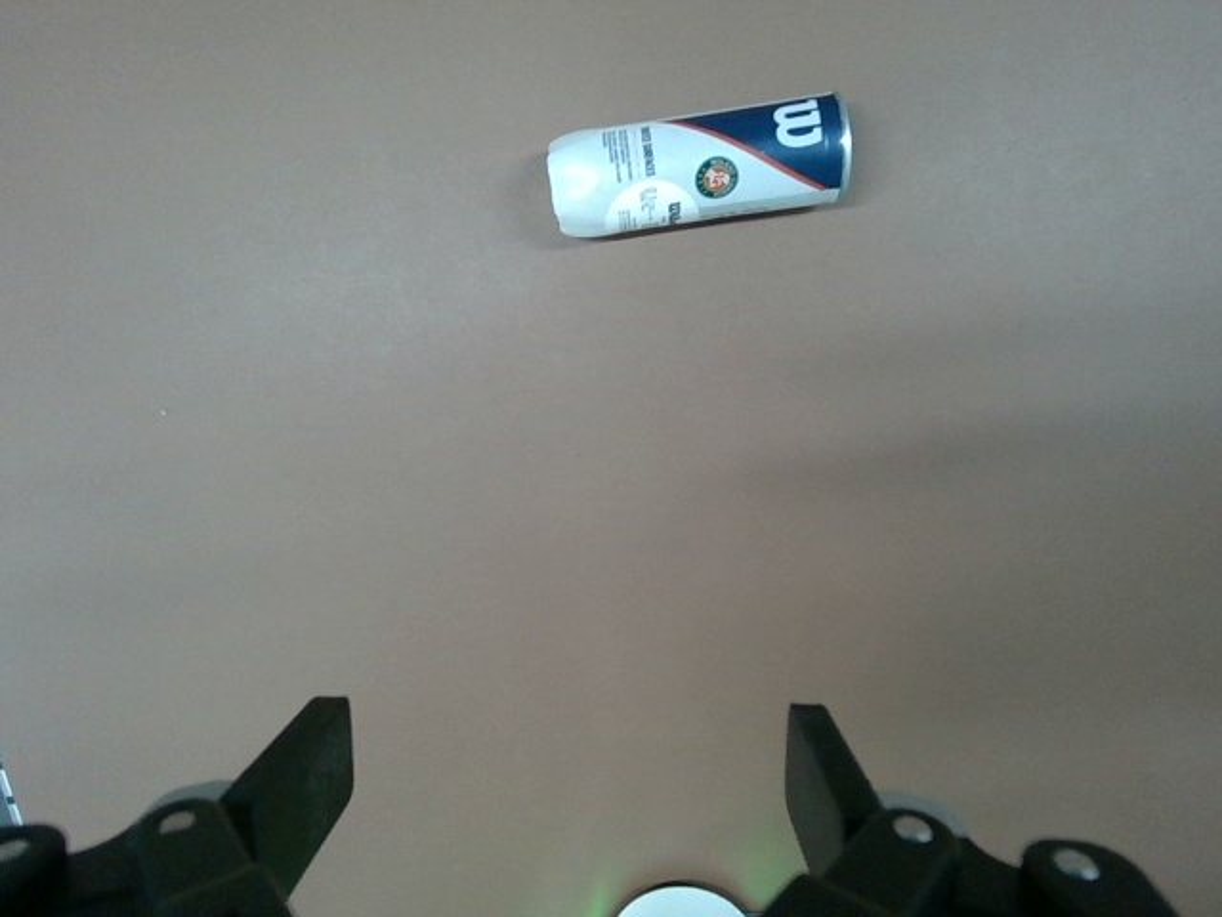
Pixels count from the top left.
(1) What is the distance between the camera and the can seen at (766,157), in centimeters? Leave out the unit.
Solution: 51
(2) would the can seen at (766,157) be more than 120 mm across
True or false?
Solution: False
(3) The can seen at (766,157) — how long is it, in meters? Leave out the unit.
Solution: 0.21
